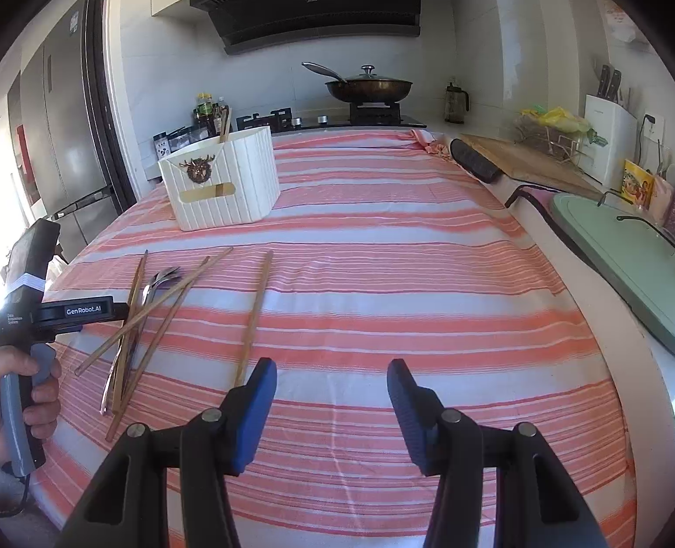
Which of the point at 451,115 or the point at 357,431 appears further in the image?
the point at 451,115

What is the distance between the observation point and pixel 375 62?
96.8cm

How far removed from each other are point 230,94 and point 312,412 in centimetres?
149.4

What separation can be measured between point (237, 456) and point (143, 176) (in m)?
1.10

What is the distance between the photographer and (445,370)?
170 millimetres

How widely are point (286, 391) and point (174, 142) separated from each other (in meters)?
1.09

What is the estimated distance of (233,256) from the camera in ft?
1.00

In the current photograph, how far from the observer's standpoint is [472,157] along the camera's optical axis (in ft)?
1.48

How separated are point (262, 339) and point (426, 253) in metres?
0.19

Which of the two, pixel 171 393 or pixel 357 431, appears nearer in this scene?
pixel 357 431

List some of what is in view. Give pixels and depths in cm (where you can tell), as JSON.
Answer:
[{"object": "lidded pan", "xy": [370, 88], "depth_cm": 74.7}, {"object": "green sink cover", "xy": [619, 248]}, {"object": "fridge", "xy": [60, 134]}, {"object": "lone chopstick", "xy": [254, 313], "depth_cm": 22.7}, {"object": "cutting board", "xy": [523, 160], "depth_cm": 36.4}, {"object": "holder", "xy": [222, 182], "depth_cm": 33.4}]

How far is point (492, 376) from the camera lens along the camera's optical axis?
0.523 ft

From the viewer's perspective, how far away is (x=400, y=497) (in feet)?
0.34

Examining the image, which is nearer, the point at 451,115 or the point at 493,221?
the point at 493,221

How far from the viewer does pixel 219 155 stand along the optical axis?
0.31 meters

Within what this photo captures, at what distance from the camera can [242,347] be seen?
19.8 cm

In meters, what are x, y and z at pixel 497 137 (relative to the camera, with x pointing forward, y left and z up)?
(0.703, -0.540, 0.468)

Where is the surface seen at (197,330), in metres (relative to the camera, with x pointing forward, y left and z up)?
(0.214, 0.126, -0.049)
